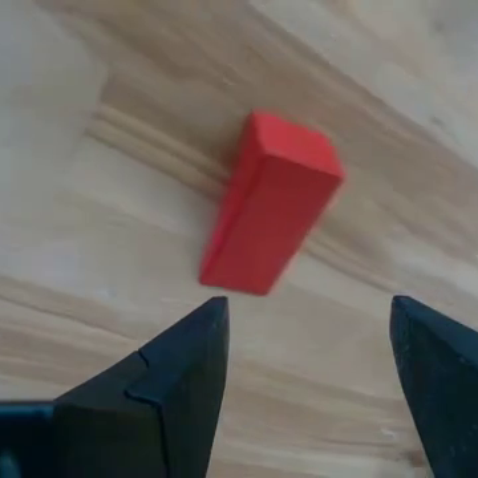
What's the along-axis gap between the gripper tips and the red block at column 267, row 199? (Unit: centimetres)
4.1
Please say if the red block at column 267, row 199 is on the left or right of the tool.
left
